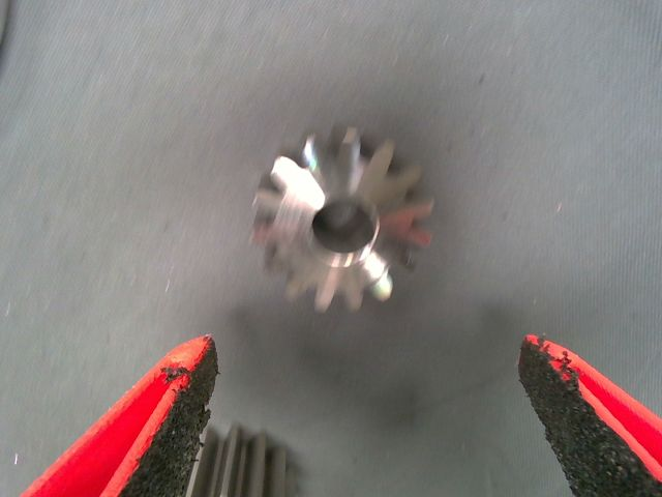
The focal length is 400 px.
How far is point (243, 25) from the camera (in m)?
0.096
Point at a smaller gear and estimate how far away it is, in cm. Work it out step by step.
Location: (336, 220)
Endpoints: (287, 289), (393, 146)
Size in the image = √((393 - 287)² + (289 - 146)²) = 178 px
True size ≈ 4.6 cm
Distance from the camera = focal length · true size / size in the image = 400 · 4.6 / 178 = 10.3 cm
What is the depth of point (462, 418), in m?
0.150
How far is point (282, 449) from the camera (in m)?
0.146
